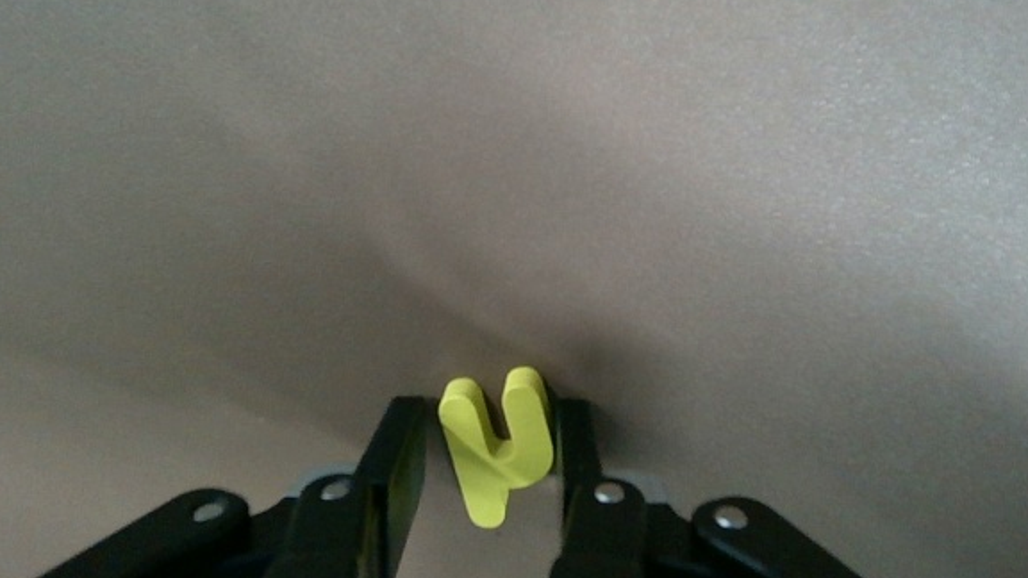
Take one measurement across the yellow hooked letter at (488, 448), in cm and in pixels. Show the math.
True size: about 2.3 cm
Edge pixels: (452, 459), (550, 431)
Apparent size = sqrt((550 - 452)^2 + (459 - 431)^2) = 102 px
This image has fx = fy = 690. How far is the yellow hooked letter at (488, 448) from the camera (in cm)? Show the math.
Depth = focal length * true size / apparent size = 690 * 2.3 / 102 = 15.6 cm
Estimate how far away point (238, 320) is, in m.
0.157
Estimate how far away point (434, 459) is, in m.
0.161
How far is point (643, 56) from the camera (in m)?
0.137
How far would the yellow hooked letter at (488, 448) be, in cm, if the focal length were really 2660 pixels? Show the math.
Depth = focal length * true size / apparent size = 2660 * 2.3 / 102 = 60.0 cm
